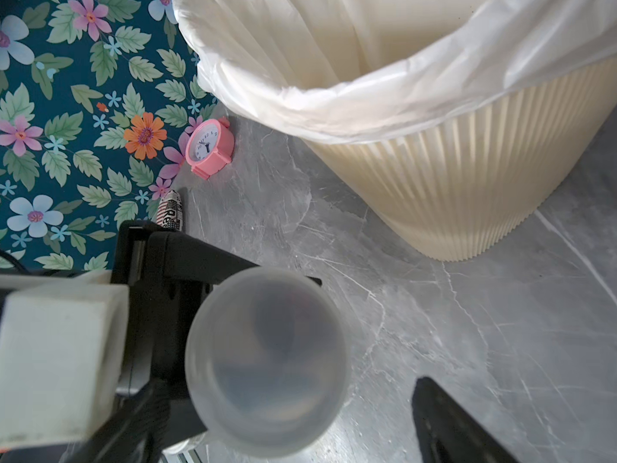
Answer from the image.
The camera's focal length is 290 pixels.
For the cream ribbed bin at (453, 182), what's the left/right correction for the gripper?
(A) 9.1 centimetres left
(B) 9.1 centimetres right
(B) 9.1 centimetres right
Do the fingers need to come up or go down in the wrist cam's view to aim at the cream ribbed bin?
(A) up
(B) down
(A) up
Given the gripper's current pointing direction, how far ahead of the fingertips is the cream ribbed bin?
(A) 5.6 centimetres
(B) 14.1 centimetres
(C) 8.9 centimetres
(D) 3.6 centimetres
(C) 8.9 centimetres
